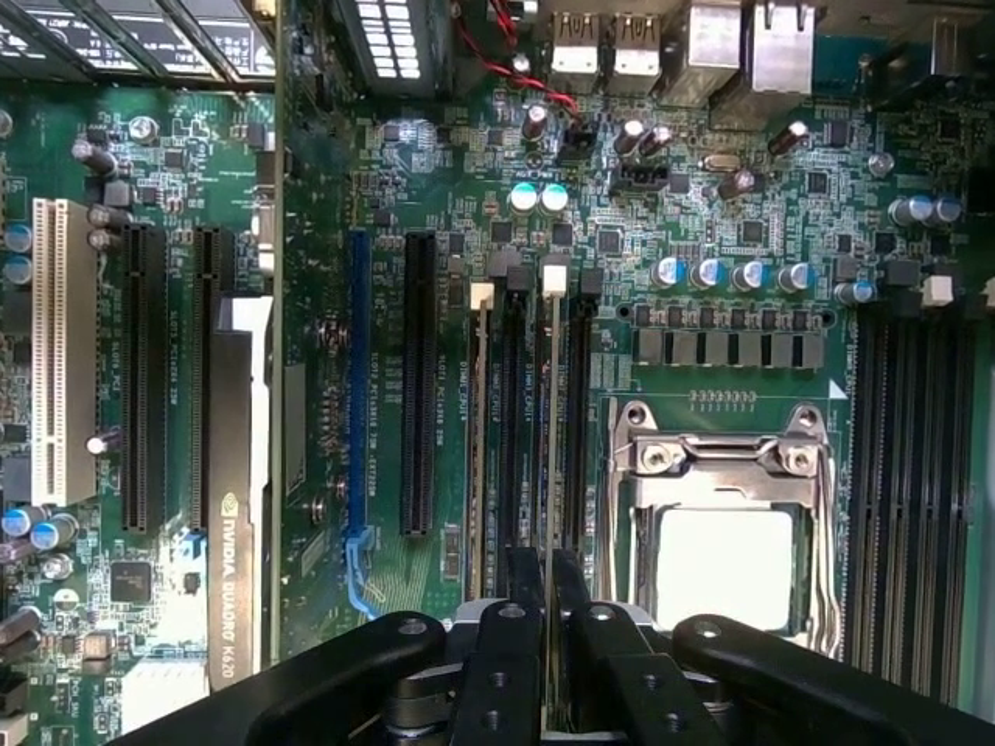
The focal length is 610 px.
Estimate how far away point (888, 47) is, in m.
0.181
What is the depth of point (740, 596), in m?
0.189
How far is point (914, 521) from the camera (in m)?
0.197
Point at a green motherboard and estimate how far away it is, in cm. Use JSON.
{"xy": [731, 171], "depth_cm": 19.2}
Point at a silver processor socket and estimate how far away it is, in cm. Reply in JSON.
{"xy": [722, 536], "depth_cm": 18.8}
